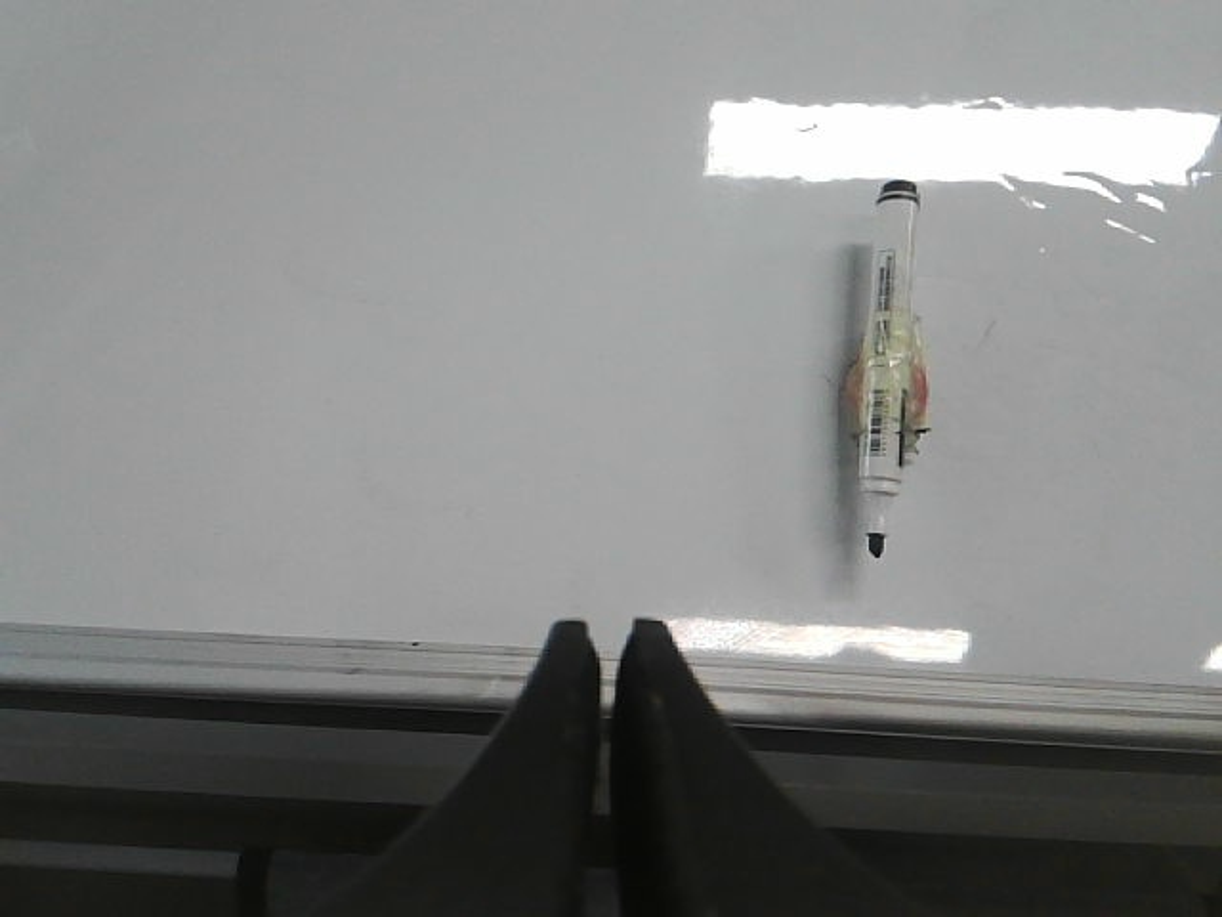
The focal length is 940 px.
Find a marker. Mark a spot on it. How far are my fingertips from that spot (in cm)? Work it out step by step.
Where the fingertips would meet: pixel (608, 688), depth ~ 11.6 cm
Marker: pixel (888, 383), depth ~ 32.5 cm
Forward = object depth - fingertip depth = 32.5 - 11.6 = 20.9 cm
Right of the fingertips ~ 9.6 cm
Down from the fingertips ~ -4.6 cm
Total distance = sqrt(forward**2 + right**2 + down**2) = sqrt(20.9**2 + 9.6**2 + (-4.6)**2) = 23.5 cm
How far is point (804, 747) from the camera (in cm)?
32.2
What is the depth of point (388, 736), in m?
0.319
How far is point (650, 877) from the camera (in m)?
0.078
